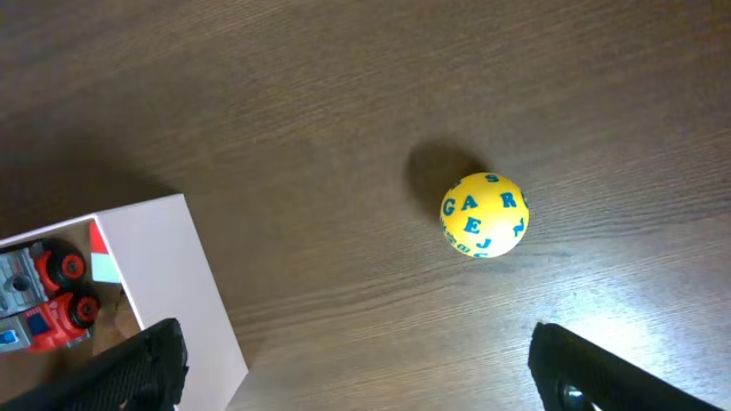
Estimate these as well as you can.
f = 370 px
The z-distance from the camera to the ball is 0.26 m.
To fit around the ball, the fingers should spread 0.06 m.
